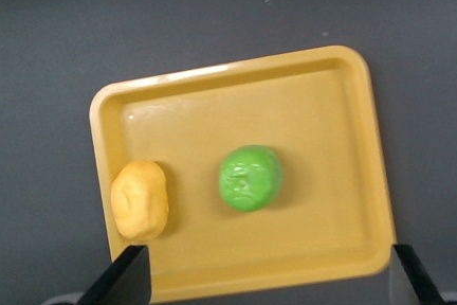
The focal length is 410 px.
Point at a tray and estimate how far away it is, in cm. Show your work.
Location: (299, 103)
Edge pixels: (223, 64), (260, 288)
Size in the image = √((260 - 223)² + (288 - 64)²) = 227 px
Real size ≈ 25.7 cm
Depth = focal length · real size / size in the image = 410 · 25.7 / 227 = 46.4 cm
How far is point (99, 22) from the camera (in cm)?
50.1
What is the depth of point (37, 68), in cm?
50.4
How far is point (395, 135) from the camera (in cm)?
48.3
